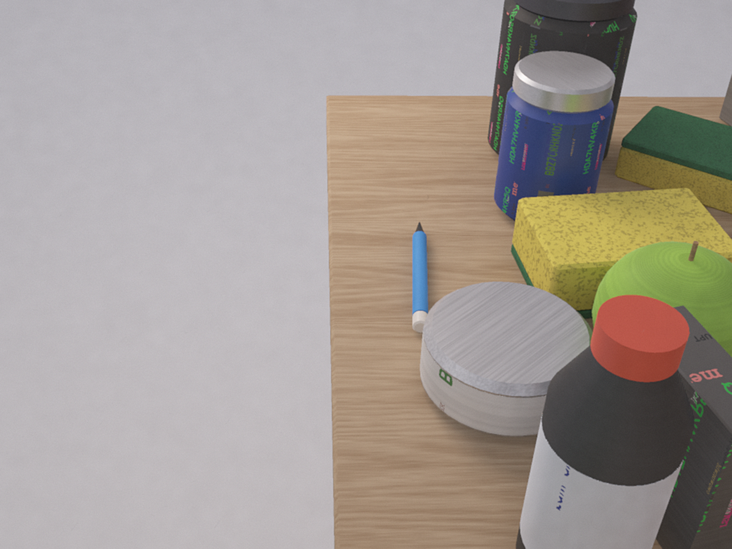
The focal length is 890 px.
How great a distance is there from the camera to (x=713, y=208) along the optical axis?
0.597m

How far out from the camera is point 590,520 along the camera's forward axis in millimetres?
322

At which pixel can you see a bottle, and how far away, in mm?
[611, 434], 300 mm

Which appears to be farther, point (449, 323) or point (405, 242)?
point (405, 242)

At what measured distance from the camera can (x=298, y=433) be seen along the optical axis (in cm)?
155.0

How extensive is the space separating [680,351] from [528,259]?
229 mm

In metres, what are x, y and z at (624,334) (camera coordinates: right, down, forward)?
(0.085, 0.020, 0.292)

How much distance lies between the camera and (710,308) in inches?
16.05

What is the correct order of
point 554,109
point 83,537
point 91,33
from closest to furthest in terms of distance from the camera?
point 554,109, point 83,537, point 91,33

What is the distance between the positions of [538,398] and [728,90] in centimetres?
39.8

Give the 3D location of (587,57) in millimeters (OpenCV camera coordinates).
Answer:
(137, -134, 549)

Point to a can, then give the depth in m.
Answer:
[498,354], 0.422 m

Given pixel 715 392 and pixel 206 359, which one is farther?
pixel 206 359

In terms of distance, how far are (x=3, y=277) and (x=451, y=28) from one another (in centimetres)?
179.6

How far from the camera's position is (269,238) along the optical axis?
2023 millimetres

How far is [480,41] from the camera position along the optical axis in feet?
9.754

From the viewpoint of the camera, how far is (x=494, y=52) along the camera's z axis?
9.529 ft

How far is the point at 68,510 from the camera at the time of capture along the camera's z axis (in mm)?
1407

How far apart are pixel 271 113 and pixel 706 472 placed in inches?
89.72
